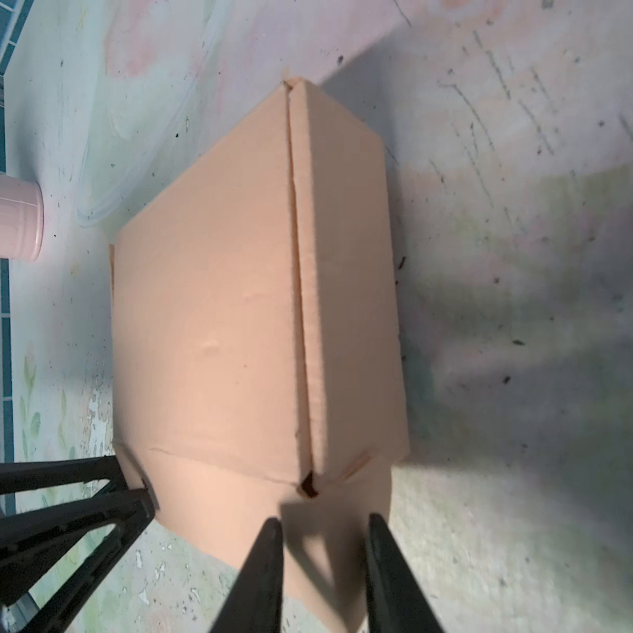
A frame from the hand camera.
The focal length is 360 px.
How deep is the box @ 220,328 relative to the fingertips, in the gripper's pointing direction? Measure in meters. Round it. Use a full sentence.
Along the tool axis, the box @ 220,328 sits beyond the tool tip by 0.04 meters.
Relative to the hand, does the box @ 220,328 fall on the left or right? Use a full sentence.
To grasp the box @ 220,328, the jaws have to slide left.
